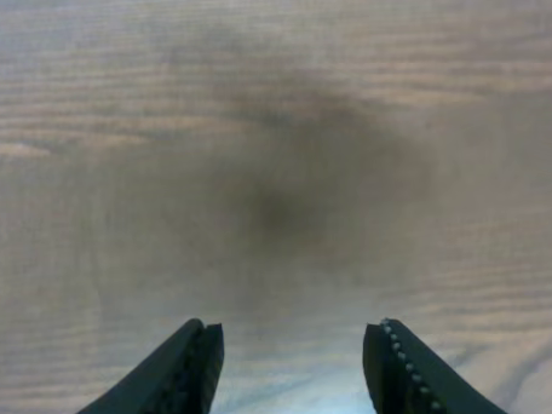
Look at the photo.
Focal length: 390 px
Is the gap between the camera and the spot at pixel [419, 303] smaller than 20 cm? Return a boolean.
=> false
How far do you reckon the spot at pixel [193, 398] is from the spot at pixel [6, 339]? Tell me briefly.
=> Roughly 23.7 cm in a straight line.
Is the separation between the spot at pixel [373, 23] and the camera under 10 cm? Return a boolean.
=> false
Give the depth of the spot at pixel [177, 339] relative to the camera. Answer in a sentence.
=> The camera is 8.3 cm from the spot at pixel [177, 339].
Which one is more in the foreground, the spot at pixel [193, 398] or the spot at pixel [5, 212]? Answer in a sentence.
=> It looks like the spot at pixel [193, 398] is nearer.
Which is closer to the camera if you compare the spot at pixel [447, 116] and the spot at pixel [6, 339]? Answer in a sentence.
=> That would be the spot at pixel [6, 339].
